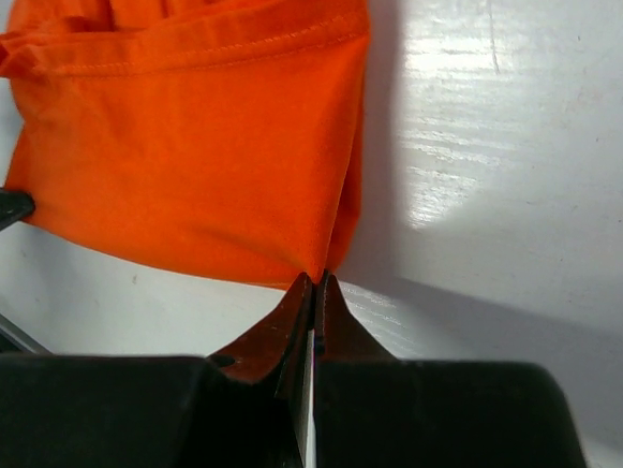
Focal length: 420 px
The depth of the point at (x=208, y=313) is 226 mm.
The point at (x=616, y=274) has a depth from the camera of 112 mm.
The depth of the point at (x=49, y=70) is 247 mm.
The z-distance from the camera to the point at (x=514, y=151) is 122 mm.
